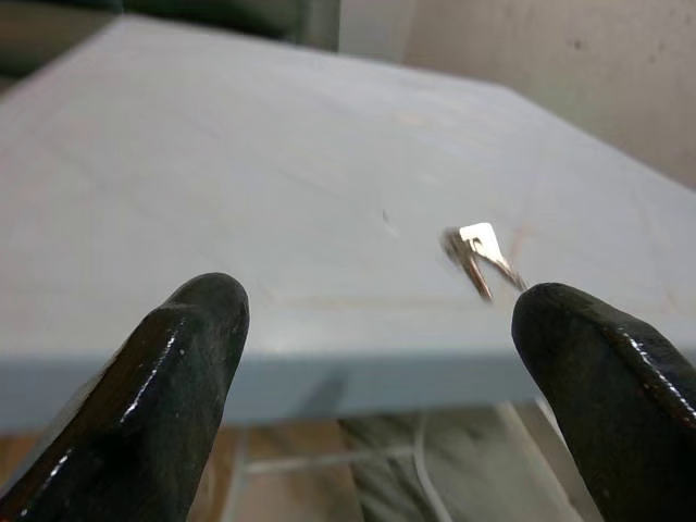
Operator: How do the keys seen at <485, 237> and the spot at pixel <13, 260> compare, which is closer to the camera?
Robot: The spot at pixel <13, 260>.
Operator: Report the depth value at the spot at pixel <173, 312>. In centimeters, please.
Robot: 7.6 centimeters.
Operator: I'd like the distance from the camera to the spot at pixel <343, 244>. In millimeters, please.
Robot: 250 millimeters.
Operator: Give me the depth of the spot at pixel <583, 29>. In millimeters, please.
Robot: 1026 millimeters.
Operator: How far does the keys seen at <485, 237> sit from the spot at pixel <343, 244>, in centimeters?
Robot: 10.5 centimeters.
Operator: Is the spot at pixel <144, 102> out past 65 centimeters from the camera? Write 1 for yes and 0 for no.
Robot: 0
